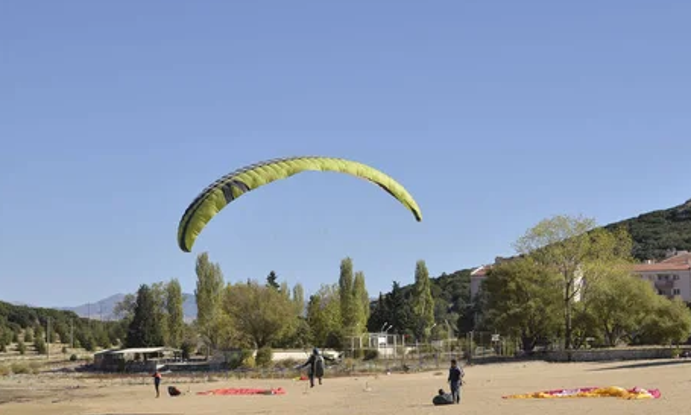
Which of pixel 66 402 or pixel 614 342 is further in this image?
pixel 614 342

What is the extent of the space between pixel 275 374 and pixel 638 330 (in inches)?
920

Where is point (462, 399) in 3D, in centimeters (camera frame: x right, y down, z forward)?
(345, 565, 2893)

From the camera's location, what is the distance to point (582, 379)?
3692 centimetres

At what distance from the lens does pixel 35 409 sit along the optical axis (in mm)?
34734

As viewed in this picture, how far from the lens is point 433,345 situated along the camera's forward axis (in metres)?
78.6

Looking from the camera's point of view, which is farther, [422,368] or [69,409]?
[422,368]

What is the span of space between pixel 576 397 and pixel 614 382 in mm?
8283

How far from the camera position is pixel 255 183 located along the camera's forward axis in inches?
907

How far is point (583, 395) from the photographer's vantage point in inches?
1046

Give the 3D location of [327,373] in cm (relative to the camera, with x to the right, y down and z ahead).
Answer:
(-105, 954, 5672)

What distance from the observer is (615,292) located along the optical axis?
60968 millimetres

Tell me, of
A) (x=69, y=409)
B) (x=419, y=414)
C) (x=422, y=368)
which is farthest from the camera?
(x=422, y=368)

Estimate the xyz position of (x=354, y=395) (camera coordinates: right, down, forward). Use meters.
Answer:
(0.31, 6.46, 33.73)

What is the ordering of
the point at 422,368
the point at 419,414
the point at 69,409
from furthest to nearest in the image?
the point at 422,368
the point at 69,409
the point at 419,414

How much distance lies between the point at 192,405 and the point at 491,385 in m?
11.0

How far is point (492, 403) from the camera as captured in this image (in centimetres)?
2610

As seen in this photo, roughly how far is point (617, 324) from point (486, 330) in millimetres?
10422

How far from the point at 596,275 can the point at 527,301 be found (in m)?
4.80

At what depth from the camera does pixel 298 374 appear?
54.9 meters

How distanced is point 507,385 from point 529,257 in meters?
31.1

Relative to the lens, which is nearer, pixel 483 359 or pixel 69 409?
pixel 69 409

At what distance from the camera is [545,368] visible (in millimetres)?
48575
